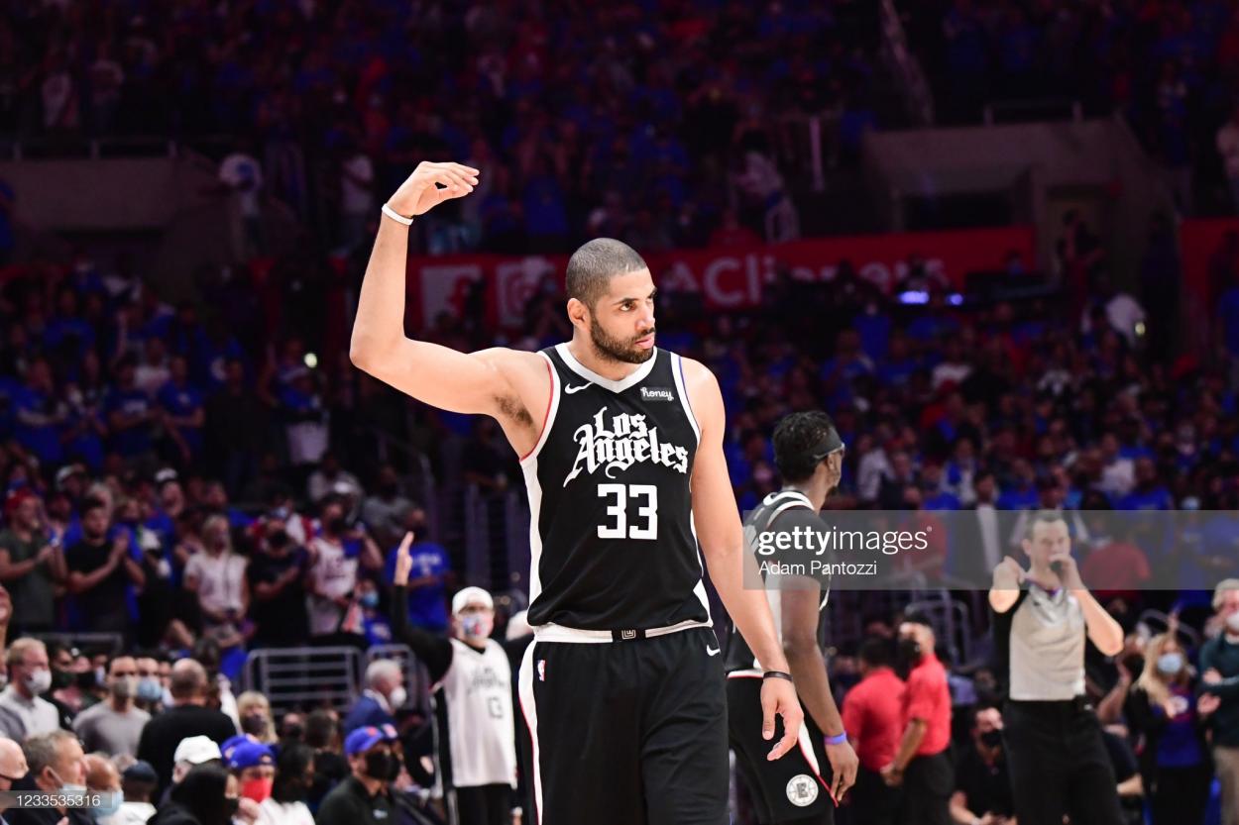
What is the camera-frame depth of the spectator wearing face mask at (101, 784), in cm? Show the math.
Edges: (100, 753), (108, 824)
Real size parallel to the image plane ≈ 33.3 cm
Size in the image = √((108 - 100)² + (824 - 753)²) = 71 px
Focal length ≈ 2020 px
Depth = focal length × real size / size in the image = 2020 × 33.3 / 71 = 947.4 cm
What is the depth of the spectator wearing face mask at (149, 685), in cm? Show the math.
Edges: (152, 657), (151, 714)
Real size parallel to the image plane ≈ 33.3 cm
Size in the image = √((152 - 151)² + (714 - 657)²) = 57 px
Depth = focal length × real size / size in the image = 2020 × 33.3 / 57 = 1180.1 cm
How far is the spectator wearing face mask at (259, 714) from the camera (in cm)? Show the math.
Edges: (252, 690), (262, 742)
Real size parallel to the image plane ≈ 31.1 cm
Size in the image = √((262 - 252)² + (742 - 690)²) = 53 px
Depth = focal length × real size / size in the image = 2020 × 31.1 / 53 = 1185.3 cm
